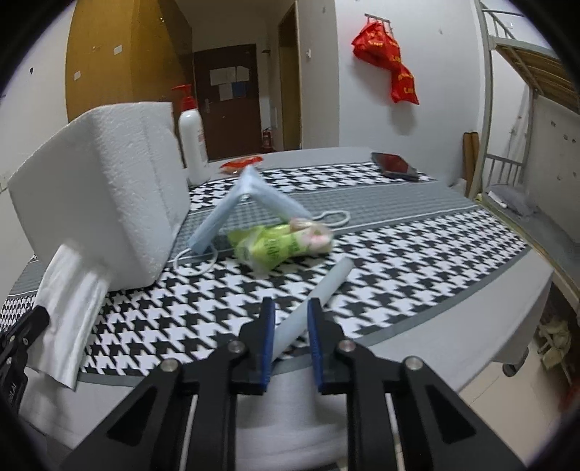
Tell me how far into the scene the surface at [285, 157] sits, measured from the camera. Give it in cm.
It's about 49 cm away.

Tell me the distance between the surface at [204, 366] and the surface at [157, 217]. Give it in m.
Roughly 0.17 m in a straight line.

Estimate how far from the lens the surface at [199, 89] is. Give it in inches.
About 107 in.

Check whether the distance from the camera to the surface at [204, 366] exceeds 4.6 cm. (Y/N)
Y

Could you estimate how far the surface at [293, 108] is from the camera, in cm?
235 cm or so.

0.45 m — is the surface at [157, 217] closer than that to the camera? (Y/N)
Y

